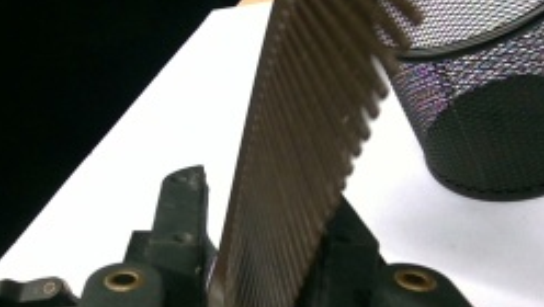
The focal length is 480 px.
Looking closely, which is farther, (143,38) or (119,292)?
(143,38)

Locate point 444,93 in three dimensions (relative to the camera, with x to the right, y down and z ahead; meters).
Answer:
(0.069, -0.024, 0.207)

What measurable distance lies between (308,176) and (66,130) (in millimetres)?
1257

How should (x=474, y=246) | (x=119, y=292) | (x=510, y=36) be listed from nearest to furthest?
(x=119, y=292) → (x=510, y=36) → (x=474, y=246)

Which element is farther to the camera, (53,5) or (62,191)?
(53,5)

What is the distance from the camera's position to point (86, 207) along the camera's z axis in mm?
440

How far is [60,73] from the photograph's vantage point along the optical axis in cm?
117.1

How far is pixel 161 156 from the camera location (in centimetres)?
43.4

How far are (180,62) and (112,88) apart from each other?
0.823 m

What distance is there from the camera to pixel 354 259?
77 millimetres

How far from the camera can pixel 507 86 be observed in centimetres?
19.9

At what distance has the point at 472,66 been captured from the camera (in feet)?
0.630

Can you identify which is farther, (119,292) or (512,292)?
(512,292)

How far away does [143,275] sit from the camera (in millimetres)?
70

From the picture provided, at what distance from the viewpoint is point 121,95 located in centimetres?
132.3

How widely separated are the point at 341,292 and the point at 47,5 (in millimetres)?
1255

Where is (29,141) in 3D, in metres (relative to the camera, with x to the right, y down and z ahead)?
(-0.606, -0.032, 1.123)

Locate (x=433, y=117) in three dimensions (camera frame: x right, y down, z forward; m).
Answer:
(0.070, -0.016, 0.224)

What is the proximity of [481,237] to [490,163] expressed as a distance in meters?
0.036

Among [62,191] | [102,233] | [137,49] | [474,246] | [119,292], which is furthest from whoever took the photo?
[137,49]

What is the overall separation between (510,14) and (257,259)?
0.211 metres

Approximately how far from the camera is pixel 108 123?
1.296m

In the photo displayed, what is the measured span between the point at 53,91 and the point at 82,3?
0.243 m
